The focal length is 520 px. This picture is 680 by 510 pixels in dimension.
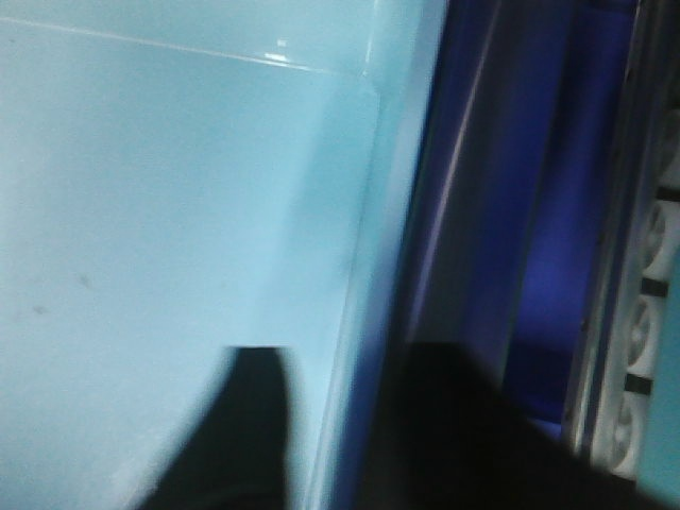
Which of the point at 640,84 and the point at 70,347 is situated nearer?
the point at 70,347

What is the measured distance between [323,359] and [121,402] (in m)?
0.08

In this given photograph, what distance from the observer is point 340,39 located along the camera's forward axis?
197 millimetres

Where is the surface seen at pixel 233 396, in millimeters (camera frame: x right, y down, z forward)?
(-17, 26, 86)

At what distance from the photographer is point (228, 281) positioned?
20.0 centimetres

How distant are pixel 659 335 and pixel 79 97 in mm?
264

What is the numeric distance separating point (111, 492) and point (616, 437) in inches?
8.60

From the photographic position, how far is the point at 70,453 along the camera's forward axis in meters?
0.19

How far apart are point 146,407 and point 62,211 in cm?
8.0

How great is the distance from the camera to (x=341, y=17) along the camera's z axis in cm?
19.0

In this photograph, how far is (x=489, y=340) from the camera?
0.664 ft

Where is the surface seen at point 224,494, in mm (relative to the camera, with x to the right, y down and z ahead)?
(-14, 31, 64)

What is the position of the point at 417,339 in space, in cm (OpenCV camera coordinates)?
(2.9, 3.7, 19.4)

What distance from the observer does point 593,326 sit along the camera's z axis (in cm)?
25.6

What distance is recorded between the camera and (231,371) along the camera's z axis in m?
0.09

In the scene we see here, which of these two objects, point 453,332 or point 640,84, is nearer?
point 453,332

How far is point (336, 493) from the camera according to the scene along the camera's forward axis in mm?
154

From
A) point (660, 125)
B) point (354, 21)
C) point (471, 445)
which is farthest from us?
point (660, 125)

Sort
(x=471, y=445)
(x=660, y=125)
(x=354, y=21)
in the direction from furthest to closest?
(x=660, y=125) > (x=354, y=21) > (x=471, y=445)

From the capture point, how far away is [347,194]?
207 mm

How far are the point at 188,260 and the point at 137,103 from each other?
0.212 feet

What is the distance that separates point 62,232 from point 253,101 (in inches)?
3.44

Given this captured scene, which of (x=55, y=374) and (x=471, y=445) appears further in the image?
(x=55, y=374)
